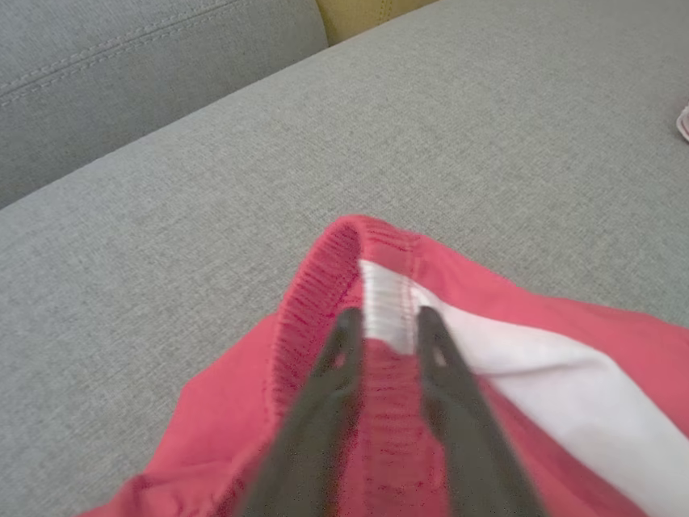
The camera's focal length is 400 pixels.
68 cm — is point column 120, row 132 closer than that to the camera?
yes
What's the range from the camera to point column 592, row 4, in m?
about 0.319 m
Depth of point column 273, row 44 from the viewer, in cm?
about 36.2 cm
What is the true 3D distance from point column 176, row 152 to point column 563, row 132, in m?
about 0.207 m
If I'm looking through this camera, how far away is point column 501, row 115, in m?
about 0.221 m
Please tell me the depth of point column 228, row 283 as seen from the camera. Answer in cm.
about 16.0 cm
